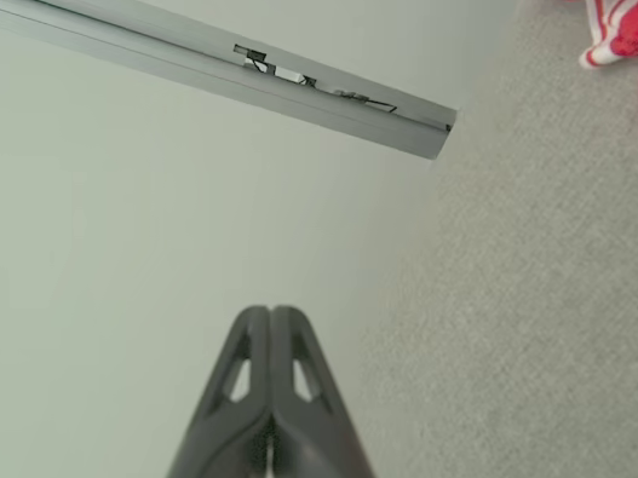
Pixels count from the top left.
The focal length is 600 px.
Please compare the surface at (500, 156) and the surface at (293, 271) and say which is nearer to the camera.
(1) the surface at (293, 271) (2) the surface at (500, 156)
2

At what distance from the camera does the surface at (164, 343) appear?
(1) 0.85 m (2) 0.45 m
1

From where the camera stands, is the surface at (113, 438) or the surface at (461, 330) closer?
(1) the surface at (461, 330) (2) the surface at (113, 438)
1

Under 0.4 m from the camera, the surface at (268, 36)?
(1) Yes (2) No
2

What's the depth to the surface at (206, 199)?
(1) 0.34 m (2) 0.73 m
2

